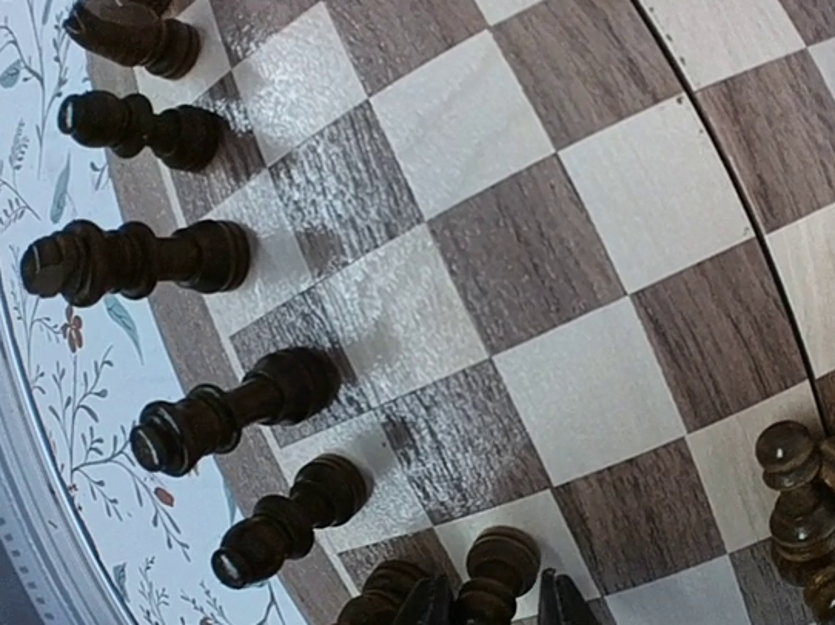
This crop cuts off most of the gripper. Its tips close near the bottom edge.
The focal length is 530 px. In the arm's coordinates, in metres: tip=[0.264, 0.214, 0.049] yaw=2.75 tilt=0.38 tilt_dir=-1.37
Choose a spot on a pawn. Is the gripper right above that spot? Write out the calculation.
Pawn: at (493, 568)
Going straight down, the gripper lands at: (493, 597)
Offset right in the picture ≈ -0.001 m
Offset up in the picture ≈ 0.003 m
Picture right, in the arm's axes = (cos(yaw), sin(yaw)) = (cos(2.75), sin(2.75)) = (-0.924, 0.382)
Picture up, in the arm's axes = (-sin(yaw), cos(yaw)) = (-0.382, -0.924)
Move = offset right × picture right + offset up × picture up = -0.001 × (-0.924, 0.382) + 0.003 × (-0.382, -0.924) = (0.000, -0.003) m
New position = tip + move = (0.264, 0.214) + (0.000, -0.003) = (0.264, 0.211) m
Length of the move = √(0.000² + (-0.003)²) = 0.003 m
Lined up (within 0.02 m)? 0.003 < 0.02, so yes
